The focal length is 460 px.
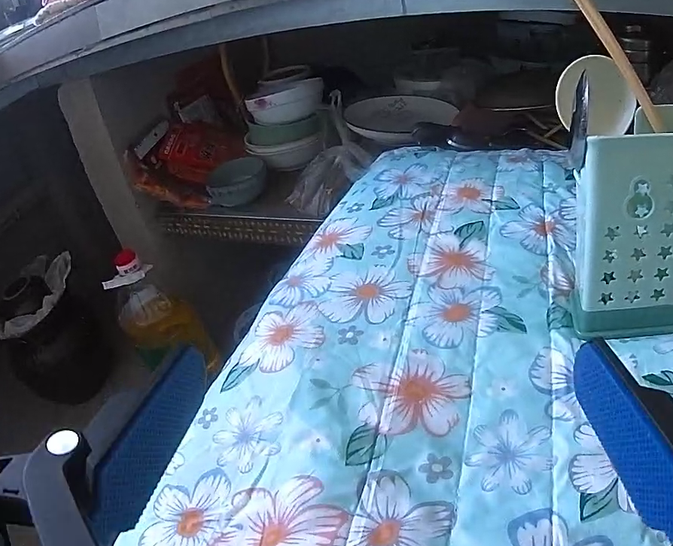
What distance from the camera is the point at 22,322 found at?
0.774 metres

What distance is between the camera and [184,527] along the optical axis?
8.62 inches

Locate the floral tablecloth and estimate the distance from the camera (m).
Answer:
[427, 418], 0.250 m

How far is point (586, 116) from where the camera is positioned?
0.644ft

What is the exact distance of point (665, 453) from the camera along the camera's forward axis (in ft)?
0.201

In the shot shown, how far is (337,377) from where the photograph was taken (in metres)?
0.280

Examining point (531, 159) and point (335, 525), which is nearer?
point (335, 525)

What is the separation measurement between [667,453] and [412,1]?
1.477ft

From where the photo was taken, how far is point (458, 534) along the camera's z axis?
0.620 feet

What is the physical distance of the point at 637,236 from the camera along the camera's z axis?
219 mm

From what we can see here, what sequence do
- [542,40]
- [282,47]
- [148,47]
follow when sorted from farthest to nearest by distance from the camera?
[282,47] > [542,40] > [148,47]

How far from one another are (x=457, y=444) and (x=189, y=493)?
155mm

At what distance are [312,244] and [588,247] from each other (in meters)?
0.243

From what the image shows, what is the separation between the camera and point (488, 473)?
0.215m

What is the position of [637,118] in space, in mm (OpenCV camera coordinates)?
(187, -93, 232)

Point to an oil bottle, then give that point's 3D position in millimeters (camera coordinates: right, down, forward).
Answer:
(156, 313), at (-333, 80, 808)

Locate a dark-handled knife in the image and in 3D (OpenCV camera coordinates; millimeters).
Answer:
[581,117], at (122, -76, 199)

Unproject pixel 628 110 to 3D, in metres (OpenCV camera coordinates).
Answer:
(0.184, -0.100, 0.237)

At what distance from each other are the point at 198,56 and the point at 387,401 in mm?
859

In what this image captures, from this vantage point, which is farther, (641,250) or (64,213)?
(64,213)
